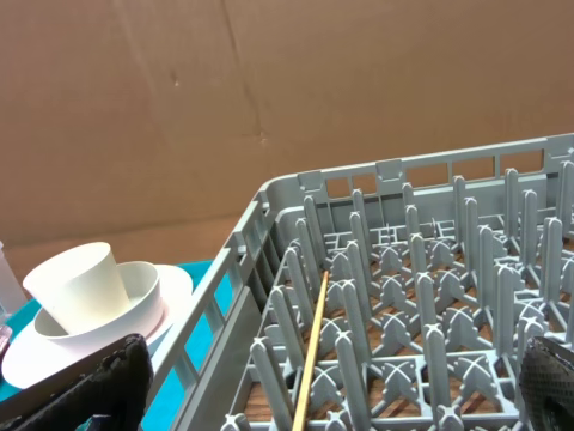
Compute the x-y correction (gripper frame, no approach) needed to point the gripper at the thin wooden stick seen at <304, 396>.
0.021 m left and 0.157 m down
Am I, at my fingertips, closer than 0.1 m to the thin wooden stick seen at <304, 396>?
nope
